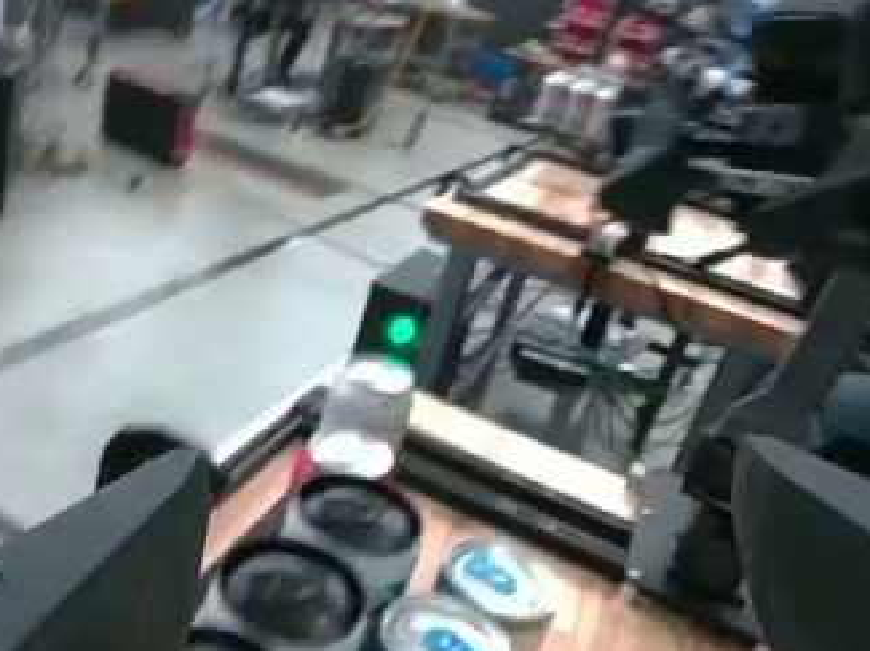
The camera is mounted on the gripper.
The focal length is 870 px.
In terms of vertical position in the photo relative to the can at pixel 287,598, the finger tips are further up.
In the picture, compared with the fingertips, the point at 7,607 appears lower.
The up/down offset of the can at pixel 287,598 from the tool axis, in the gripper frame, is 13 cm down.
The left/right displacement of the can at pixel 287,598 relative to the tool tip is 4 cm left.
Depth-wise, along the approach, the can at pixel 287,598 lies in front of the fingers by 16 cm.
